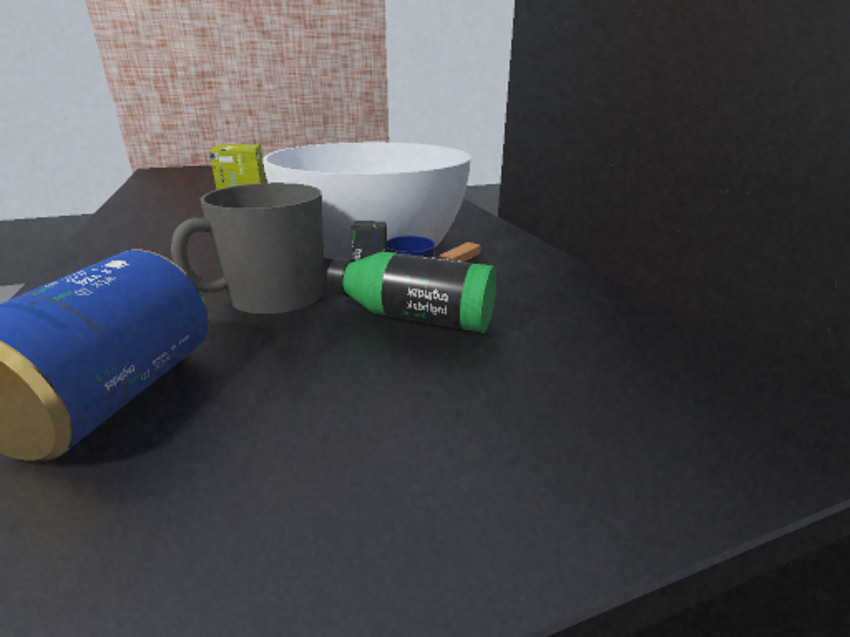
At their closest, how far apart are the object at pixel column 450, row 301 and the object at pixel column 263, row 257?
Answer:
1.7cm
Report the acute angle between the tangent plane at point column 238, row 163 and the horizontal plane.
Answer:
90 degrees
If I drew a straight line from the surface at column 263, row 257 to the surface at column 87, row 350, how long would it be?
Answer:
14.7cm
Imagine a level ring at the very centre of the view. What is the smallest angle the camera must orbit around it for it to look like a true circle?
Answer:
62 degrees
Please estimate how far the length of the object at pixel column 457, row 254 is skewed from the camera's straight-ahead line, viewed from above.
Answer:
37 degrees
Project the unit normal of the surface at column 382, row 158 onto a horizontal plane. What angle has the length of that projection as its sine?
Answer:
83 degrees
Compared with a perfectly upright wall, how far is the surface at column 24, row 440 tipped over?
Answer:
0 degrees
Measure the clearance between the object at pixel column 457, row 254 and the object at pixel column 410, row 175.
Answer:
2.2cm
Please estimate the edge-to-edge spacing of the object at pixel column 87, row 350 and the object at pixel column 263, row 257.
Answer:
4.3cm
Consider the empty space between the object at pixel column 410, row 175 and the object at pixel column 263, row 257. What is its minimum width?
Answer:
1.5cm
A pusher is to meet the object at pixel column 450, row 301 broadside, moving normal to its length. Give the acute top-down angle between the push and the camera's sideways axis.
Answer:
70 degrees
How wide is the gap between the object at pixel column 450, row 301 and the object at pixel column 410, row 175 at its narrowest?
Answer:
6.3cm
